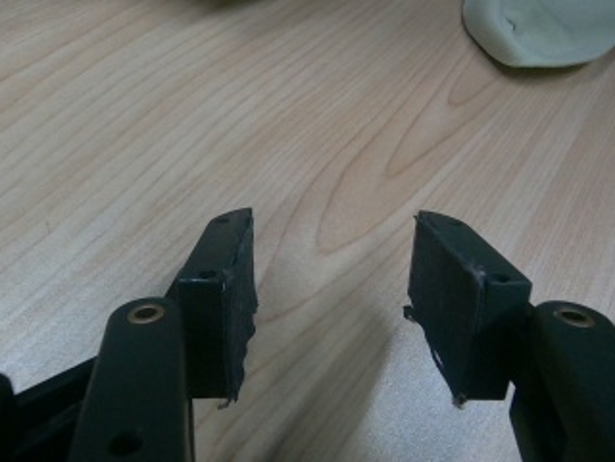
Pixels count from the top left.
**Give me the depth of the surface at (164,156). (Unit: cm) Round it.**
13 cm

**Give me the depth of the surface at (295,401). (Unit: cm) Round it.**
10 cm

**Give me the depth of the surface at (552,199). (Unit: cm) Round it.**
15 cm

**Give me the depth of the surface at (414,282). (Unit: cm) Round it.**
10 cm

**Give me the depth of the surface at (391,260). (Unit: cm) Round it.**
13 cm

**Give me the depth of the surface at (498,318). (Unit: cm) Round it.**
7 cm

